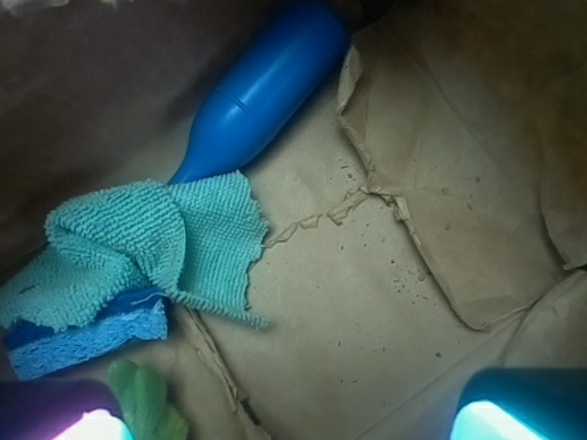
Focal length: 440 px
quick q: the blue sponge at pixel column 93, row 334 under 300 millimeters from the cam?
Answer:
yep
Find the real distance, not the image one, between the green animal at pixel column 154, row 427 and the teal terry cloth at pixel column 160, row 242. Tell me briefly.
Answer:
approx 77 millimeters
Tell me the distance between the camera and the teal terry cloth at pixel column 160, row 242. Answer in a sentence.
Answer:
The teal terry cloth at pixel column 160, row 242 sits about 174 millimeters away.
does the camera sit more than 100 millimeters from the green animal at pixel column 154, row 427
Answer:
yep
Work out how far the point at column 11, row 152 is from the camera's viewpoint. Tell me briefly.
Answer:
Maybe 173 millimeters.
